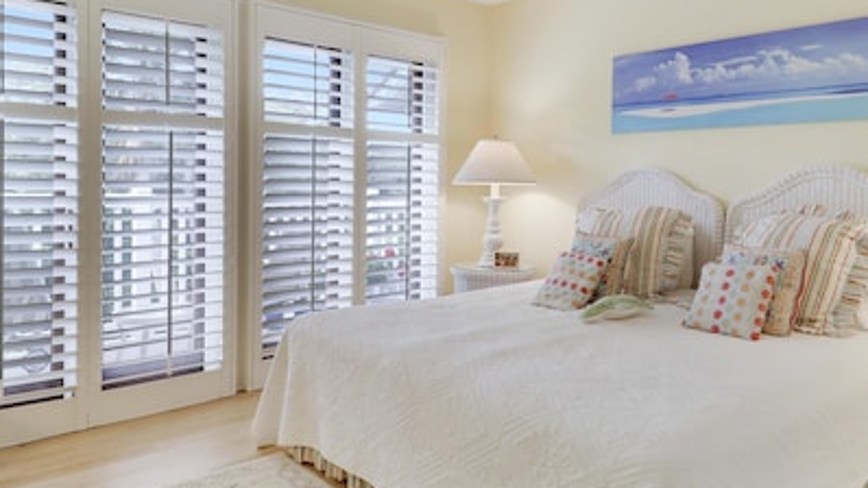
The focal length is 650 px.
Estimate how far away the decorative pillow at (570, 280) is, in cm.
308.4
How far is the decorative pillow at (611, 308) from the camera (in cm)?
276.6
